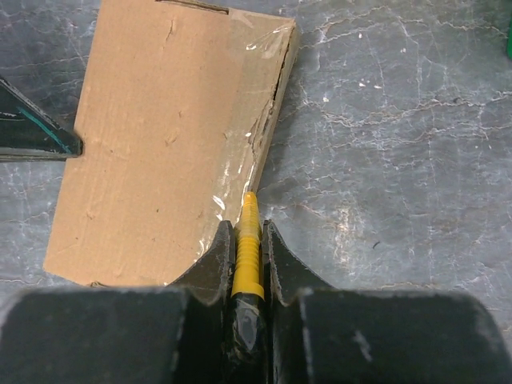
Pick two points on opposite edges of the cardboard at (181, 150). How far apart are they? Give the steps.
Actual size ~ 13.0 cm
Opposite edges: (75, 127), (261, 168)
Size in the image = sqrt((261 - 75)**2 + (168 - 127)**2) = 190 px
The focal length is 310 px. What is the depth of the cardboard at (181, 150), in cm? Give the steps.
Distance = focal length * actual size / size in the image = 310 * 13.0 / 190 = 21.2 cm
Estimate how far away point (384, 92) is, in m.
0.211
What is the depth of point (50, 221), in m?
0.253
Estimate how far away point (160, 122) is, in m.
0.201
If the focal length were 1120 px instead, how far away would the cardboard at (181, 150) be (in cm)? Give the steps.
Distance = focal length * actual size / size in the image = 1120 * 13.0 / 190 = 76.6 cm
